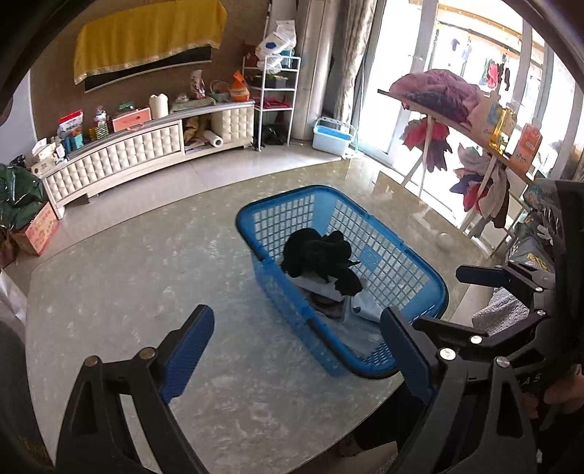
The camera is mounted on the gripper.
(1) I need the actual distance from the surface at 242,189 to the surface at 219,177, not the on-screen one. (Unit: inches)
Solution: From the surface at 242,189 to the surface at 219,177 it is 37.8in.
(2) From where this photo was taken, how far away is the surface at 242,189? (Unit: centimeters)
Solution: The surface at 242,189 is at a depth of 56.9cm.
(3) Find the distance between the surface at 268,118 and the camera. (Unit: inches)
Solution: From the lens, the surface at 268,118 is about 72.7in away.
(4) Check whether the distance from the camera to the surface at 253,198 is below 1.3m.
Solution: Yes.
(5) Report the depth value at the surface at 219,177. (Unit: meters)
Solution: In this image, the depth of the surface at 219,177 is roughly 1.402m.
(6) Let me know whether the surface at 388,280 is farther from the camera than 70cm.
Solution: No.
